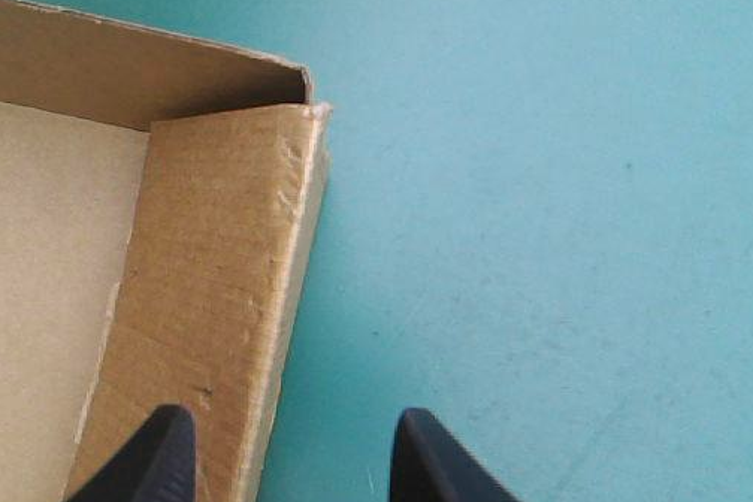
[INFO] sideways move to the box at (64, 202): left by 9 cm
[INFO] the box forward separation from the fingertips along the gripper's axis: 19 cm
